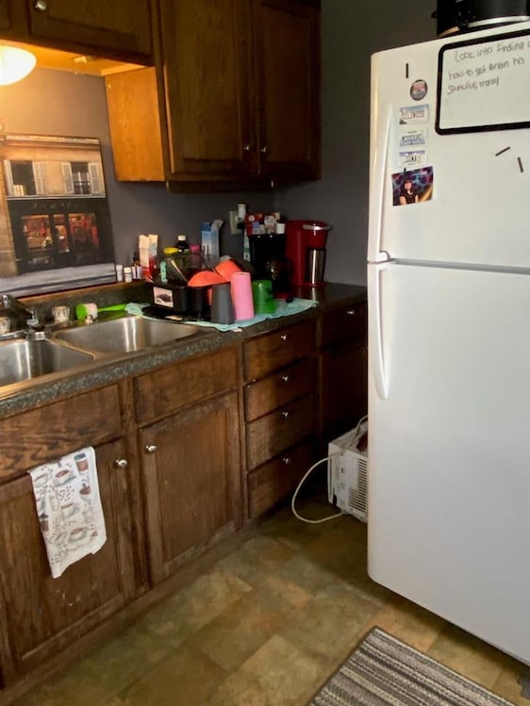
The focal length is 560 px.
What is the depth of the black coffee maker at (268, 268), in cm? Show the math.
Edges: (273, 233), (277, 297)
Real size ≈ 30.8 cm
Size in pixels = √((277 − 273)² + (297 − 233)²) = 64 px
Depth = focal length × real size ÷ size in pixels = 560 × 30.8 ÷ 64 = 269.5 cm
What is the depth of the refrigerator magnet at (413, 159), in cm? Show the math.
Edges: (398, 159), (426, 159)
Real size ≈ 7.6 cm
Size in pixels = 426 − 398 = 28 px
Depth = focal length × real size ÷ size in pixels = 560 × 7.6 ÷ 28 = 152.0 cm
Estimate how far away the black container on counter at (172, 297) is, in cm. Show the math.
Edges: (150, 302), (189, 302)
Real size ≈ 14.6 cm
Size in pixels = 189 − 150 = 39 px
Depth = focal length × real size ÷ size in pixels = 560 × 14.6 ÷ 39 = 209.6 cm
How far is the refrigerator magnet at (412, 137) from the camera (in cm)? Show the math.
Edges: (399, 139), (425, 137)
Real size ≈ 7.2 cm
Size in pixels = √((425 − 399)² + (139 − 137)²) = 26 px
Depth = focal length × real size ÷ size in pixels = 560 × 7.2 ÷ 26 = 155.1 cm
